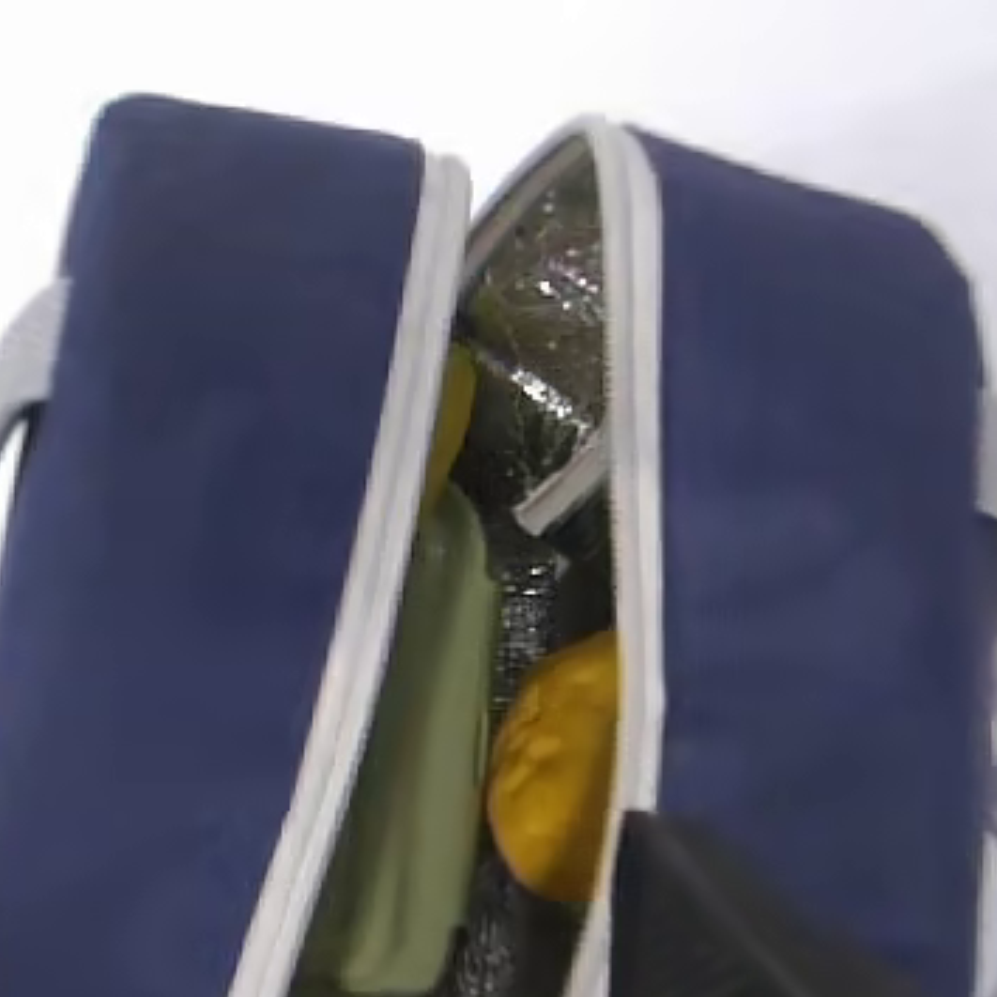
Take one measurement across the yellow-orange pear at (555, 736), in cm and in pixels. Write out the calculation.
True size ≈ 6.1 cm
Edge pixels: (536, 895), (567, 646)
Size in the image = sqrt((567 - 536)^2 + (895 - 646)^2) = 251 px
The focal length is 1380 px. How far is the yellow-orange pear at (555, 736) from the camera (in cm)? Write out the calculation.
Distance = focal length * true size / size in the image = 1380 * 6.1 / 251 = 33.5 cm
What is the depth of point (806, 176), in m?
0.40
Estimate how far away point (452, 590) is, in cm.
33.6
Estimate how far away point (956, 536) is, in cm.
21.4
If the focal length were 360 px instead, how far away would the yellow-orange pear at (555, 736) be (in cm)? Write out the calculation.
Distance = focal length * true size / size in the image = 360 * 6.1 / 251 = 8.7 cm
